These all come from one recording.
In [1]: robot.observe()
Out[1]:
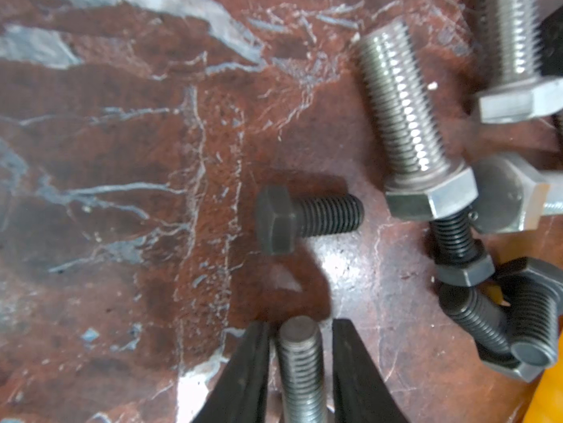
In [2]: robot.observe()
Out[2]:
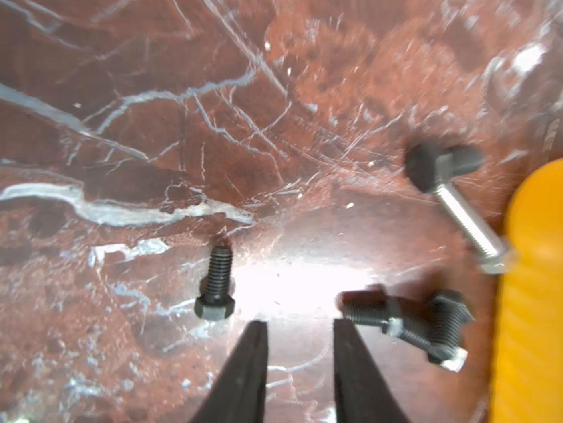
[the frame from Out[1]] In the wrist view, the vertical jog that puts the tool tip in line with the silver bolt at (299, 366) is 4 millimeters down.
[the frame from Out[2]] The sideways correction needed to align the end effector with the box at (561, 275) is 133 millimeters right.
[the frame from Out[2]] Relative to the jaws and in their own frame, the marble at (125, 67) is 81 millimeters left, 76 millimeters up and 72 millimeters forward.
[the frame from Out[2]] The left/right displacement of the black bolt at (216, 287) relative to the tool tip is 42 millimeters left.
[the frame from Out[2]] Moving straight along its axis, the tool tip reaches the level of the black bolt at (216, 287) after 37 millimeters.
